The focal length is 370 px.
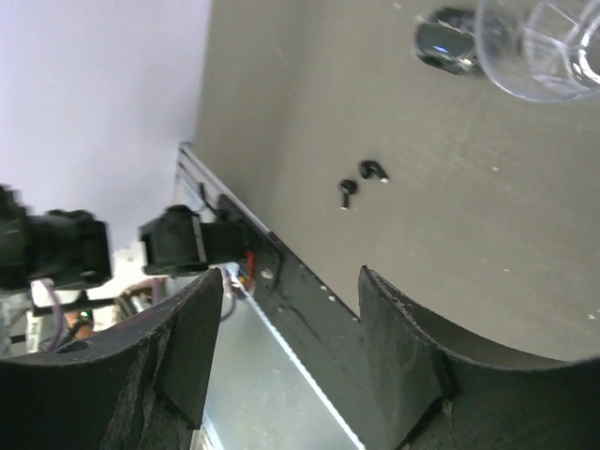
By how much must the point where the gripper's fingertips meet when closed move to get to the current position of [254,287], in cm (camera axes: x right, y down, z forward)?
(-6.3, 6.8, 39.7)

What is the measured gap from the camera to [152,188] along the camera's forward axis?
769 mm

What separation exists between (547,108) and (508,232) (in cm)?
8.5

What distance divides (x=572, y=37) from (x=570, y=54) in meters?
0.010

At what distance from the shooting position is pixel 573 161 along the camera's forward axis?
22.5 centimetres

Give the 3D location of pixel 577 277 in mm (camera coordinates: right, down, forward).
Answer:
(174, 31, 228)

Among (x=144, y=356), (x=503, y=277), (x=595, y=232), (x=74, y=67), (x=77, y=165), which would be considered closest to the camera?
(x=144, y=356)

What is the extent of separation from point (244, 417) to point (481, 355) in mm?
634

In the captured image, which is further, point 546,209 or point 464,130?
point 464,130

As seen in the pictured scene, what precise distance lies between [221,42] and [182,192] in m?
0.317

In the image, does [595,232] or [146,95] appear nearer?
[595,232]

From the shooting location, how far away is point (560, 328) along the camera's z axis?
0.778 feet

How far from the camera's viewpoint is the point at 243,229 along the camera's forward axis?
534 millimetres

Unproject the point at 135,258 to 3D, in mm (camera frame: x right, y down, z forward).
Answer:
(-214, 39, 477)

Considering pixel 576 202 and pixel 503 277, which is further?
pixel 503 277

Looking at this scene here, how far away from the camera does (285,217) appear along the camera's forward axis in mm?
479

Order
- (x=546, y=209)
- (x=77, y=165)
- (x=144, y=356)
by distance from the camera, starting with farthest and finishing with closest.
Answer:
(x=77, y=165) > (x=546, y=209) > (x=144, y=356)

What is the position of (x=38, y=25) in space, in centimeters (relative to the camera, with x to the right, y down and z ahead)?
(-38.4, -29.8, 53.6)

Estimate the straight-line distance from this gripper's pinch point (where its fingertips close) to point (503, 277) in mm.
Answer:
190

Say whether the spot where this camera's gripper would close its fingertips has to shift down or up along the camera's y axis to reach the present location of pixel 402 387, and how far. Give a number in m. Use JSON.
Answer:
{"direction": "down", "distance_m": 0.019}

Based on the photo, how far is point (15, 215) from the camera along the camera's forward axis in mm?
249

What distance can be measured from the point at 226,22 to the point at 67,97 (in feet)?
0.961

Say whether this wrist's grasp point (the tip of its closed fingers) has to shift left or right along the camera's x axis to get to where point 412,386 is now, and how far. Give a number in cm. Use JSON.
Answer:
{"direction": "right", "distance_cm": 2.9}

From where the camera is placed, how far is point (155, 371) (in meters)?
0.074

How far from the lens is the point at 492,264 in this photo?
269mm

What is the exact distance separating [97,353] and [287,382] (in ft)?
1.542

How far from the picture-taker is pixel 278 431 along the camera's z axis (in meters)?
0.527
